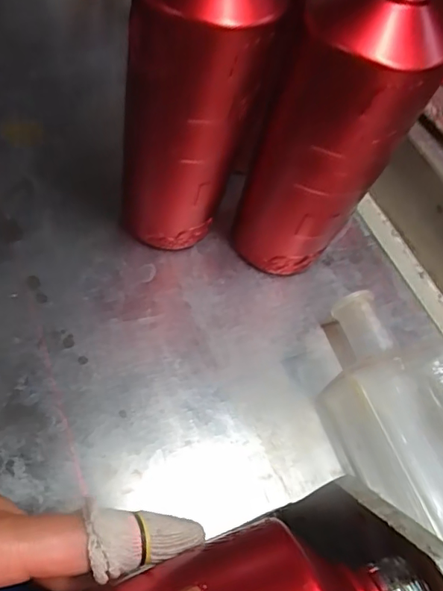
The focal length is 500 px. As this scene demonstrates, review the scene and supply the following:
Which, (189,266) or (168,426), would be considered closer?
(168,426)

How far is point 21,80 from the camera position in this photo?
0.480m

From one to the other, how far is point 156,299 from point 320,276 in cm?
14.0

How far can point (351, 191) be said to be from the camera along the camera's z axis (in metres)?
0.348

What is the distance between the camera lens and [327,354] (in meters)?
0.385

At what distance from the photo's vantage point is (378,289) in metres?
0.433

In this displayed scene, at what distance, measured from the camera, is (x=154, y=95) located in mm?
300

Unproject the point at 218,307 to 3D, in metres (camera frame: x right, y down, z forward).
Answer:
(-0.005, 0.011, 0.387)

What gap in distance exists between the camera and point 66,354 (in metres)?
0.331

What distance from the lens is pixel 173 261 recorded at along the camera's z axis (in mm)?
402

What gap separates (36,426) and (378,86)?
27.3 cm

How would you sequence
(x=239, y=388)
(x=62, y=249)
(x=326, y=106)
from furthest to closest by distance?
(x=62, y=249) > (x=239, y=388) > (x=326, y=106)

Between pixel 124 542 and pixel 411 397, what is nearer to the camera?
pixel 124 542

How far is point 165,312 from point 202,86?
6.17 inches

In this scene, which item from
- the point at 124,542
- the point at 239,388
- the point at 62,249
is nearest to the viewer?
the point at 124,542

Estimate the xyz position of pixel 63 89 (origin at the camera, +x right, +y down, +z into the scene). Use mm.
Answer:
(-158, -200, 498)

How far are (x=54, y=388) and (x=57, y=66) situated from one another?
34.6 cm

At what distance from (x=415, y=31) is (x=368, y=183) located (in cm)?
8.9

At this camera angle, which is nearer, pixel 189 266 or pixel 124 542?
pixel 124 542

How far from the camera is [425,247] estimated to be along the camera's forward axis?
0.494 m

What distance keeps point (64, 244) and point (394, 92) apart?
244mm

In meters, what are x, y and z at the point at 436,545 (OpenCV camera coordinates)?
(0.079, 0.094, 0.190)

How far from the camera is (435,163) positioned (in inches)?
18.73
